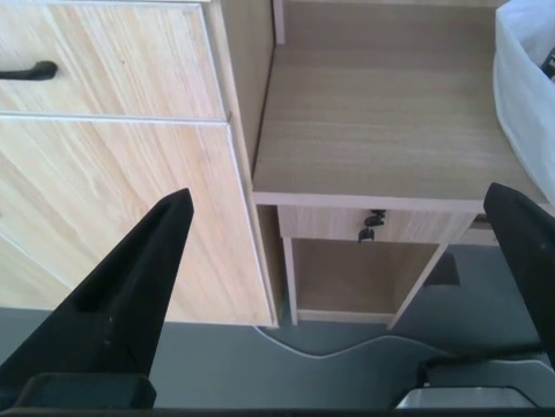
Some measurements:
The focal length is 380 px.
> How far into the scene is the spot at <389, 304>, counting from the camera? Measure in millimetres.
1004 mm
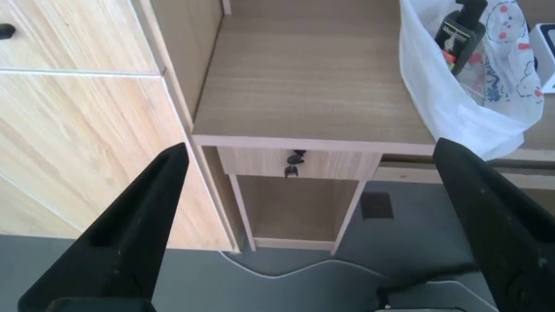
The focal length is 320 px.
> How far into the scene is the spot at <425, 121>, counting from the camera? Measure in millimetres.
507 mm
